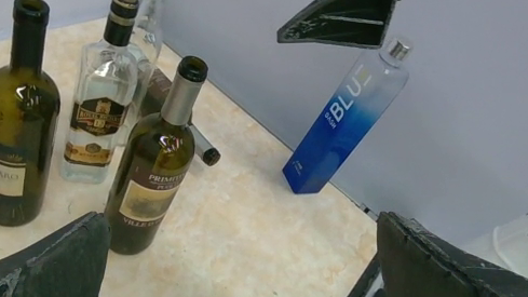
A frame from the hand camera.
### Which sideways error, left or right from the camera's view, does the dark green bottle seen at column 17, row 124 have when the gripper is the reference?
left

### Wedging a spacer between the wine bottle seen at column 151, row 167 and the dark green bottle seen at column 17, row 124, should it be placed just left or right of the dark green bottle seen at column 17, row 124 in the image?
right

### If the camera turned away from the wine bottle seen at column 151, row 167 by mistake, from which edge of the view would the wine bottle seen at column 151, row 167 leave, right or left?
left

